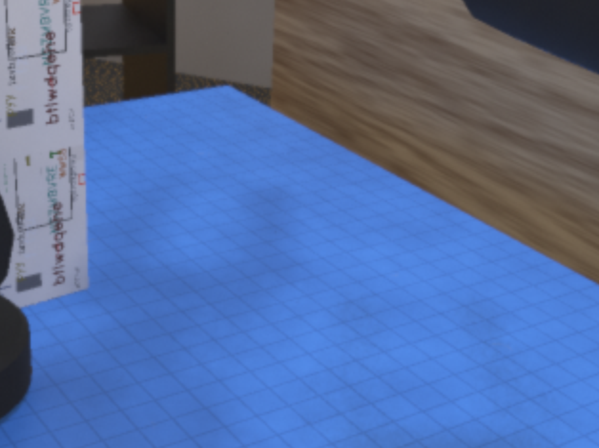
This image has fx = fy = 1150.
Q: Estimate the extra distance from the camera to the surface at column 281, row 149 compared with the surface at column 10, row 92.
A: 326 mm
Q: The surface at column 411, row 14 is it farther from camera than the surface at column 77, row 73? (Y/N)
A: Y
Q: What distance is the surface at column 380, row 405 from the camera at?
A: 622 mm
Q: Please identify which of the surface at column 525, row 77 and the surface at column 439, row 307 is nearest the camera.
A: the surface at column 439, row 307
